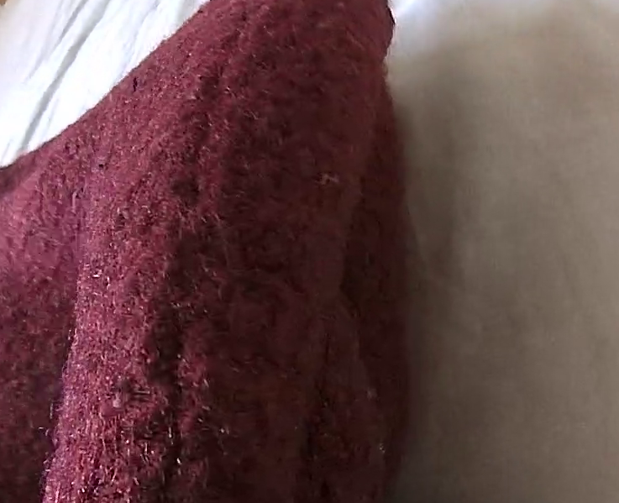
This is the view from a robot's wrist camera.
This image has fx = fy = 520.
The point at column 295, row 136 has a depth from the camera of 89 millimetres.
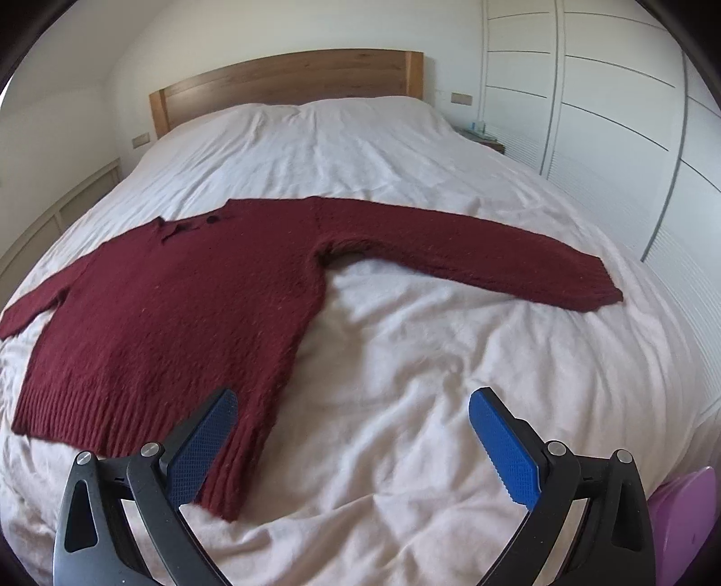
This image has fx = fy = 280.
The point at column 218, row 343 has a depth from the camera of 239 millimetres.
